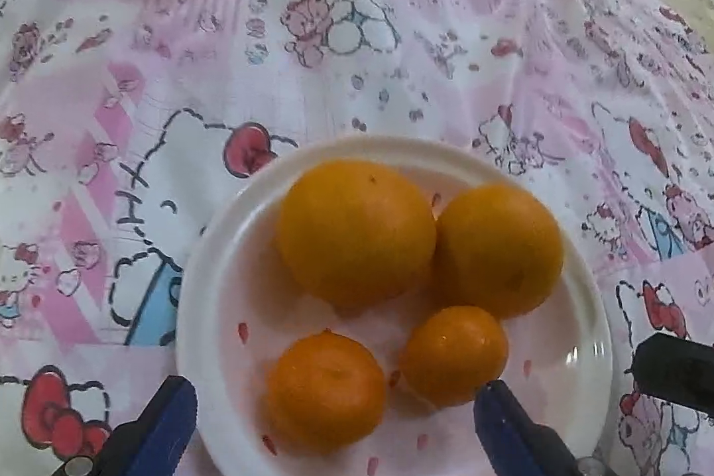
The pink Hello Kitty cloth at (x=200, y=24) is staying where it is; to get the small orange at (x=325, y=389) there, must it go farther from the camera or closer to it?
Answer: farther
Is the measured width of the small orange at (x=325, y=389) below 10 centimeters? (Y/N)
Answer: Y
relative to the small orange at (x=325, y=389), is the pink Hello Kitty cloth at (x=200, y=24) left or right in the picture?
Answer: left
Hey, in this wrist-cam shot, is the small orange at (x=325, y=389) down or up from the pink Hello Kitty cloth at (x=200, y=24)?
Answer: down
